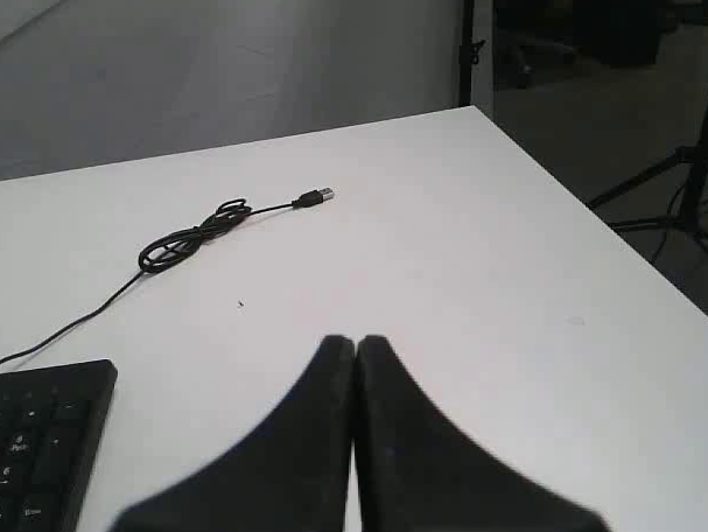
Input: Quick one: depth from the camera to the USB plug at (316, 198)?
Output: The distance between the camera and the USB plug at (316, 198) comes out to 519 millimetres.
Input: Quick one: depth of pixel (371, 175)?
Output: The distance between the camera and pixel (371, 175) comes out to 560 millimetres.
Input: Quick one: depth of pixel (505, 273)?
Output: The distance between the camera and pixel (505, 273) comes out to 417 millimetres.
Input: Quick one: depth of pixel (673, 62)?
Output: The distance between the camera and pixel (673, 62) comes out to 2926 millimetres.
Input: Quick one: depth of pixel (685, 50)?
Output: The distance between the camera and pixel (685, 50) comes out to 3068 millimetres.
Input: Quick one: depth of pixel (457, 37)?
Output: The distance between the camera and pixel (457, 37) comes out to 1073 millimetres.
